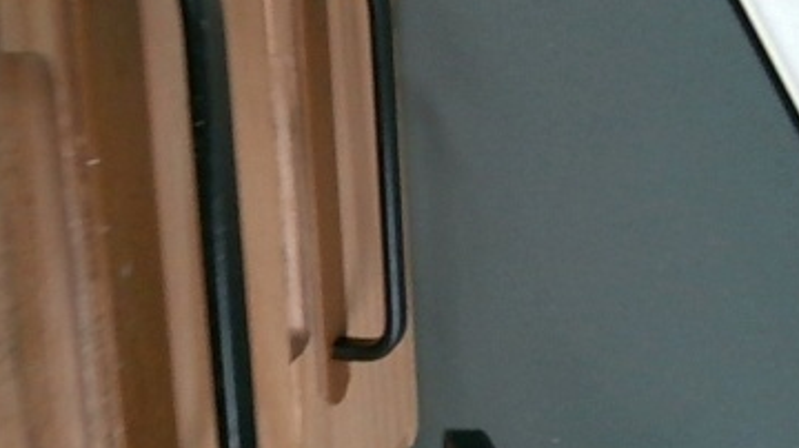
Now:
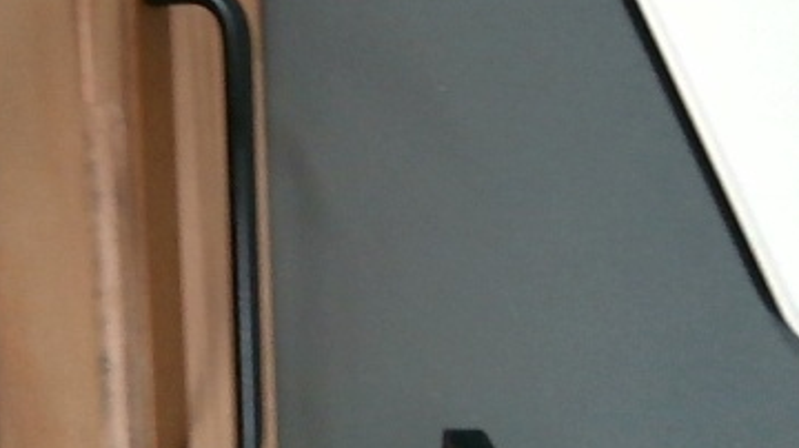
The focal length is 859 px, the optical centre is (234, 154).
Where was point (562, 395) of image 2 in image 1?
[663, 305]
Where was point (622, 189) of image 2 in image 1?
[712, 124]
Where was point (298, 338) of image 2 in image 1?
[430, 262]
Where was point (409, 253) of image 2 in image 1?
[525, 186]
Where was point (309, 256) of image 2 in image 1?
[438, 192]
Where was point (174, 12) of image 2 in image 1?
out of view
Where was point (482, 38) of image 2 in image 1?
[584, 0]
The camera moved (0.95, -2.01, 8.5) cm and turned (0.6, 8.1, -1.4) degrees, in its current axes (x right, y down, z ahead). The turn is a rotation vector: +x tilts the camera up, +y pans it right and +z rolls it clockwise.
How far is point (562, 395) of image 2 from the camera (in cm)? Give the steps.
Match in image 1: (663, 305)
Lens distortion: small
With the camera's turn undone = (663, 305) rotated by (-0.6, -8.1, 1.4) degrees = (517, 314)
Parallax in y = 314 - 395 = -81 px
Pixels from centre = 314 - 154 = 160 px
Depth = (focal length × move down - pixels from centre × move ahead) / parallax = (859 × (-2.01) - 160 × 8.5) / (-81) = (-1726.59 - 1360) / (-81) = -3086.59 / (-81) = 38.1 cm
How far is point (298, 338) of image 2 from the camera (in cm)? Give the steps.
Match in image 1: (430, 262)
Lens distortion: small
With the camera's turn undone = (430, 262) rotated by (-0.6, -8.1, 1.4) degrees = (303, 272)
Parallax in y = 272 - 338 = -66 px
Pixels from centre = 272 - 154 = 118 px
Depth = (focal length × move down - pixels from centre × move ahead) / parallax = (859 × (-2.01) - 118 × 8.5) / (-66) = (-1726.59 - 1003) / (-66) = -2729.59 / (-66) = 41.4 cm
